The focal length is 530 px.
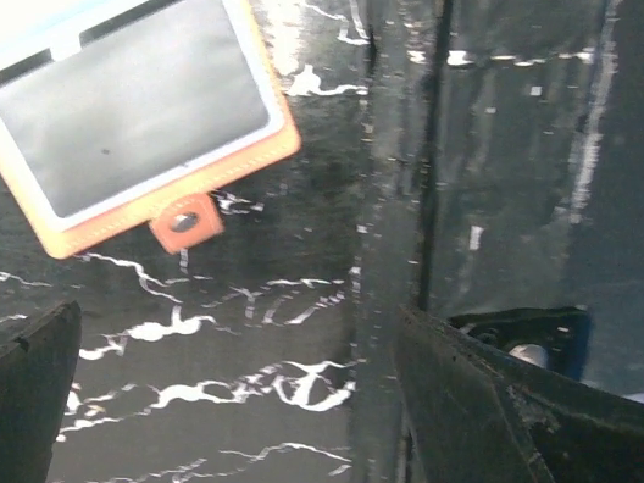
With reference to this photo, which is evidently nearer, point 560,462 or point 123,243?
point 560,462

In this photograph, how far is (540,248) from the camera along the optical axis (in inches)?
10.02

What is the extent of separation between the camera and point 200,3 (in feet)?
0.57

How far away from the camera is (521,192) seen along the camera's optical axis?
0.800 ft

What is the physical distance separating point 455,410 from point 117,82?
144 mm

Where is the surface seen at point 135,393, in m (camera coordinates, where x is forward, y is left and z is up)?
(0.221, 0.081, -0.067)

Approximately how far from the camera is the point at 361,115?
8.23 inches

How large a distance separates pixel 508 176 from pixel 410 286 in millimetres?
62

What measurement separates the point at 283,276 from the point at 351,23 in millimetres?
101

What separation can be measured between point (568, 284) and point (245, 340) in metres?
0.15

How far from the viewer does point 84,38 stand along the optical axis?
16.5 cm

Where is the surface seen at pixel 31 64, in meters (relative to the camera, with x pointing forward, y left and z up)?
(0.163, 0.096, 0.059)

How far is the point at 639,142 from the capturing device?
0.25 meters

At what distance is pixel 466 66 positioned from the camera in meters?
0.22

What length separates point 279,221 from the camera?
8.43 inches

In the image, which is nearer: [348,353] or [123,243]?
[123,243]

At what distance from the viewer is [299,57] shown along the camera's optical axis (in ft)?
0.64

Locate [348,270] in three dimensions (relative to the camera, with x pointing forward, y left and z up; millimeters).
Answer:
(230, -10, -12)

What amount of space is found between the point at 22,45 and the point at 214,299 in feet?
0.39

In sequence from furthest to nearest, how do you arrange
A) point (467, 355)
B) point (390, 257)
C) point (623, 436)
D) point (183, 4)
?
point (390, 257) → point (183, 4) → point (467, 355) → point (623, 436)

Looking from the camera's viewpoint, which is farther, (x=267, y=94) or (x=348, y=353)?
(x=348, y=353)

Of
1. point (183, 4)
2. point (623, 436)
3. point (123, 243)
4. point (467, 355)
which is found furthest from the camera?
point (123, 243)

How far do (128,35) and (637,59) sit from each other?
0.657 feet
